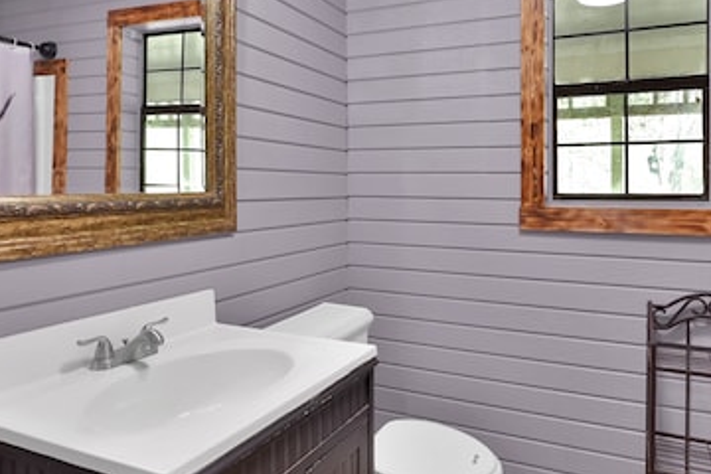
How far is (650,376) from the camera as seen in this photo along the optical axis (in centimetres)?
169

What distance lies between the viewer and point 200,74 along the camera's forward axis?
1685 millimetres

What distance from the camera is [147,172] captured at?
1.57m

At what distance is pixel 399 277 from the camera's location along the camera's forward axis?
7.85ft

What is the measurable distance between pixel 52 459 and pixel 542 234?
1669 mm

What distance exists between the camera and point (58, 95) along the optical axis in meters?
1.36

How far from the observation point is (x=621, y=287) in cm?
193

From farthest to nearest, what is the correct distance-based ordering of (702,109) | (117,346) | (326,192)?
(326,192) → (702,109) → (117,346)

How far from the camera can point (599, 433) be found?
2.03 meters

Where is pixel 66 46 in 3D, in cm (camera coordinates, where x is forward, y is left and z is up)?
(135, 68, 46)

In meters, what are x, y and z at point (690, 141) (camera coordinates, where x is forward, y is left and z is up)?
(1.85, -1.26, 0.36)

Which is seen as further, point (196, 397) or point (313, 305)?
point (313, 305)

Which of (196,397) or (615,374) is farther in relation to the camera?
(615,374)

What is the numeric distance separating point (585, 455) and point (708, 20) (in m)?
1.71

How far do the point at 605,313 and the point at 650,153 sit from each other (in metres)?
0.70

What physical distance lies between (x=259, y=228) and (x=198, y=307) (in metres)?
0.39

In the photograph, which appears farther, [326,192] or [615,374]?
[326,192]

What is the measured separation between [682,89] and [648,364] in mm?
1010

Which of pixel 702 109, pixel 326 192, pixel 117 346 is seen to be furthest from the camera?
pixel 326 192

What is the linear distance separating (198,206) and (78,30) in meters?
0.56

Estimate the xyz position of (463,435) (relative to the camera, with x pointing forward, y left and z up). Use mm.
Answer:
(2002, -406, -718)

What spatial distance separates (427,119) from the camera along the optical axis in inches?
88.6

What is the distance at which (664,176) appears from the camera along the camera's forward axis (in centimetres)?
207
